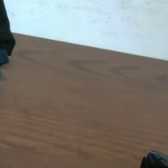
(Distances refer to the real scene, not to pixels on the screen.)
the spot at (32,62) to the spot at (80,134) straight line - 191 millimeters
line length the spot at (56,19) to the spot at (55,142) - 331 millimeters
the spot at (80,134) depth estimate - 379 millimeters
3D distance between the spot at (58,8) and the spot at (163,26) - 249 millimeters
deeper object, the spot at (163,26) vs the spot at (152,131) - the spot at (163,26)
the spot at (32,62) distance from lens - 503 millimeters
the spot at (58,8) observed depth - 580 millimeters
